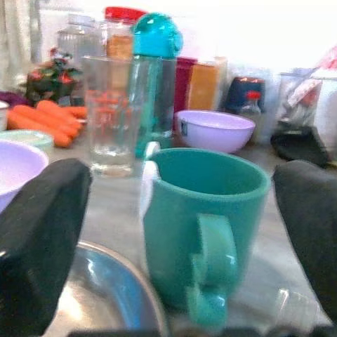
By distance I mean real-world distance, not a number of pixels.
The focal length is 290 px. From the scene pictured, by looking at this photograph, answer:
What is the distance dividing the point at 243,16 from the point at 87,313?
2.104 ft

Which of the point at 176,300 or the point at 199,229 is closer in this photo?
the point at 199,229

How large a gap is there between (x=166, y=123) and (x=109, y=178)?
0.439 feet

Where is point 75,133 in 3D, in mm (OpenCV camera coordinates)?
(-157, -60, 483)

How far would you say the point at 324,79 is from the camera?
19.88 inches

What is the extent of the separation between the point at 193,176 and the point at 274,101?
440 mm

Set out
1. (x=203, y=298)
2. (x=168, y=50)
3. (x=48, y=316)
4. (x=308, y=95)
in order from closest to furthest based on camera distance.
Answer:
(x=48, y=316) → (x=203, y=298) → (x=168, y=50) → (x=308, y=95)

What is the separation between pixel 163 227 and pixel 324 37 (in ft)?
1.926

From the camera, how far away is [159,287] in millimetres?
176

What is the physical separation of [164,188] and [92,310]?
85 millimetres

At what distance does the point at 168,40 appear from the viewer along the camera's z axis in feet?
1.329

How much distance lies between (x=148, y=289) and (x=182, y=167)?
0.088m

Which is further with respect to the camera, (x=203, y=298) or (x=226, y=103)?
(x=226, y=103)

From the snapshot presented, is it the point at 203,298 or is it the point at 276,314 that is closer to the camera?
the point at 203,298

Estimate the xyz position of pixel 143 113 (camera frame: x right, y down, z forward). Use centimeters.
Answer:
(-3.5, -7.7, 40.6)

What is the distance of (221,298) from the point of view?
140 mm

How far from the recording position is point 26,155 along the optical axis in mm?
266

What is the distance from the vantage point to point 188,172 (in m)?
0.215

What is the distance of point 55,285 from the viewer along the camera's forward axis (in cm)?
7.0

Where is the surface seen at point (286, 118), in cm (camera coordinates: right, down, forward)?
(23.2, -9.9, 55.8)

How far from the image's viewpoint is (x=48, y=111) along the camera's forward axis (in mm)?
550

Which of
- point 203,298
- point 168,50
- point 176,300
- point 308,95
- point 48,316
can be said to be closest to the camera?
point 48,316

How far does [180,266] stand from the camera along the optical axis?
0.523ft
